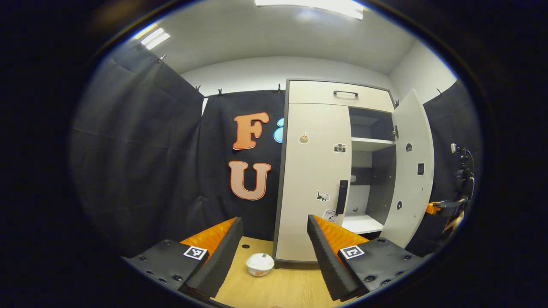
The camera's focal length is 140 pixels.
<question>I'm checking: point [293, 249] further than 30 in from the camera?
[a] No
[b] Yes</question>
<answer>a</answer>
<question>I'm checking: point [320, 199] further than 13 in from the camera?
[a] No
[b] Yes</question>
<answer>b</answer>
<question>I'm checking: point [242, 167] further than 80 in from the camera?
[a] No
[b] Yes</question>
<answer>a</answer>
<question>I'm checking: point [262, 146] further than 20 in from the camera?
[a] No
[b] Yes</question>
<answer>b</answer>
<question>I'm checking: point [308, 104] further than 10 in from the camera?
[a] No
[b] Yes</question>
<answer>b</answer>
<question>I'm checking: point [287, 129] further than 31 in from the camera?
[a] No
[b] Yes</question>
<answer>a</answer>
